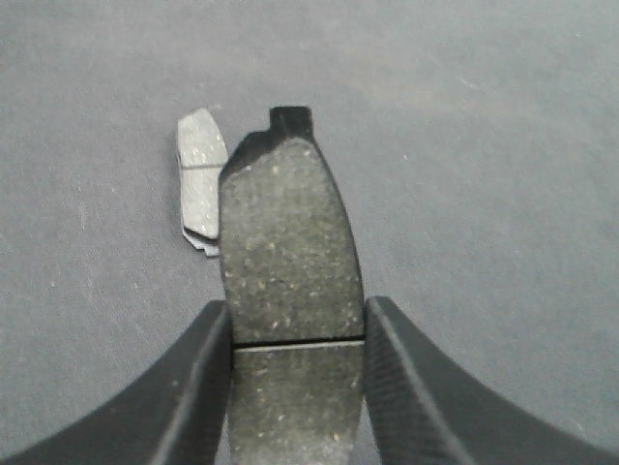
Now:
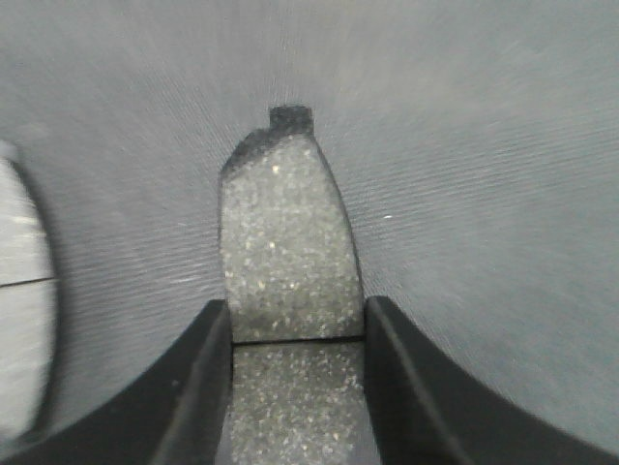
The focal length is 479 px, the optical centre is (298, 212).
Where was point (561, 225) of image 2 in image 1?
[512, 155]
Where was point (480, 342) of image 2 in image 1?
[472, 212]
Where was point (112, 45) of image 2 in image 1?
[257, 61]
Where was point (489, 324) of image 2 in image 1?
[476, 202]
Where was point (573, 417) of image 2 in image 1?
[540, 259]
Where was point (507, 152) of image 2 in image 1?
[473, 118]
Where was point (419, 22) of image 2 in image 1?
[415, 59]
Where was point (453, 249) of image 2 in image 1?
[448, 163]
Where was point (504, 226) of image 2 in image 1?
[477, 153]
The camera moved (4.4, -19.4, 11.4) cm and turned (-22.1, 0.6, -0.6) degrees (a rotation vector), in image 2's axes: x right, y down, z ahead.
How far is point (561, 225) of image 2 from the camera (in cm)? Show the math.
Same point in image 1: (512, 155)
Lens distortion: small
Corrected for the turn = (512, 155) rotated by (22.1, -0.6, 0.6) degrees = (536, -49)
Disparity in y = -49 − 225 = -274 px
Pixels from centre = -49 − 212 = -261 px
Depth = (focal length × move down − pixels from centre × move ahead) ÷ disparity = (479 × (-19.4) − (-261) × 11.4) ÷ (-274) = (-9292.6 − (-2975.4)) ÷ (-274) = -6317.2 ÷ (-274) = 23.1 cm
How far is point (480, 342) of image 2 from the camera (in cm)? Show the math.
Same point in image 1: (472, 212)
Lens distortion: small
Corrected for the turn = (472, 212) rotated by (22.1, -0.6, 0.6) degrees = (481, 20)
Disparity in y = 20 − 342 = -322 px
Pixels from centre = 20 − 212 = -192 px
Depth = (focal length × move down − pixels from centre × move ahead) ÷ disparity = (479 × (-19.4) − (-192) × 11.4) ÷ (-322) = (-9292.6 − (-2188.8)) ÷ (-322) = -7103.8 ÷ (-322) = 22.1 cm
